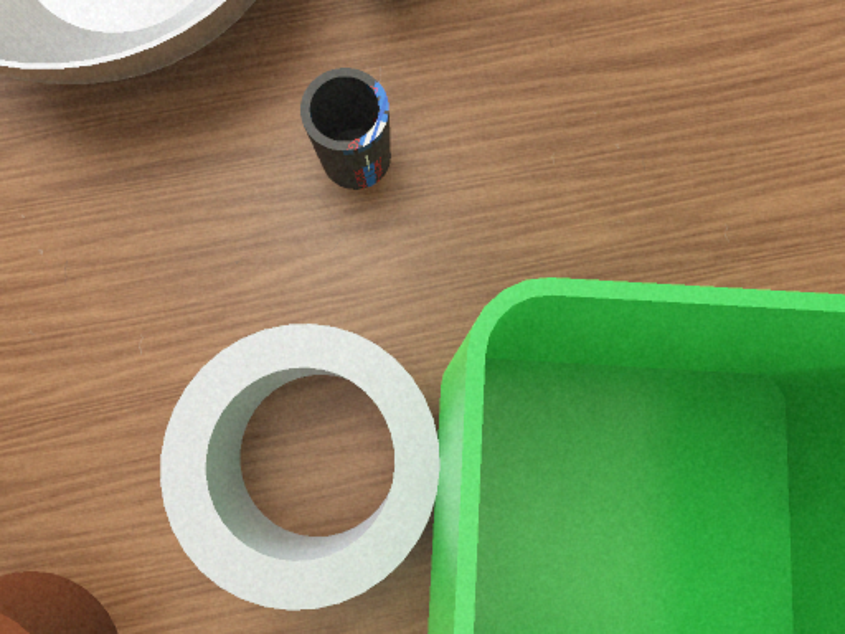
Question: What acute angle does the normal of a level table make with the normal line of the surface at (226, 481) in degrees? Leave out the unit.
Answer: 90

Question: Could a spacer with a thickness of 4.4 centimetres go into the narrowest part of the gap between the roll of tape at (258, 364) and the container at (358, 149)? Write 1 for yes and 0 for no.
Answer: 1

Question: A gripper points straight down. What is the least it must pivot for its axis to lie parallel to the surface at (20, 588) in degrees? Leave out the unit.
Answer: 0

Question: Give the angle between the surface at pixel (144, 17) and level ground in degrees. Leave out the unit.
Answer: 1

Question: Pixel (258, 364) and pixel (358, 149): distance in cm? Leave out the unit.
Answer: 10.1

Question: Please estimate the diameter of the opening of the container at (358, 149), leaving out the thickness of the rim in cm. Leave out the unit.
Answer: 3.0

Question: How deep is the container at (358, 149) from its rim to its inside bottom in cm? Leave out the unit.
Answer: 4.8

